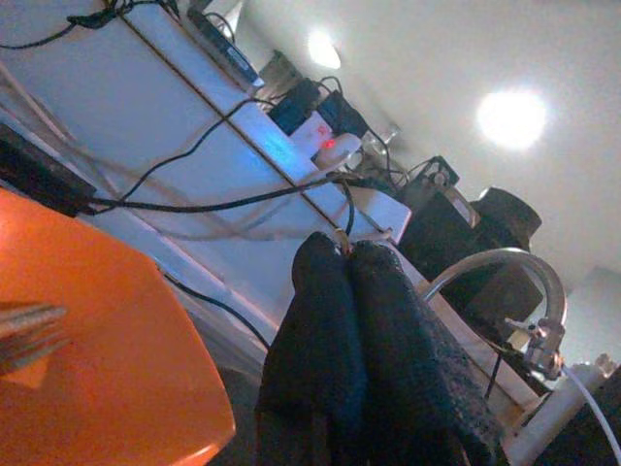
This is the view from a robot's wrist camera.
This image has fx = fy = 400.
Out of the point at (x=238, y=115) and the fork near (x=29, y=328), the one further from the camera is the point at (x=238, y=115).
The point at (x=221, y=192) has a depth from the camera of 472 millimetres.
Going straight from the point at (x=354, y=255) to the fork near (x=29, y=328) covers 213 millimetres.
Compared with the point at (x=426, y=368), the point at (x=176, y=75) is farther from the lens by 379 millimetres.
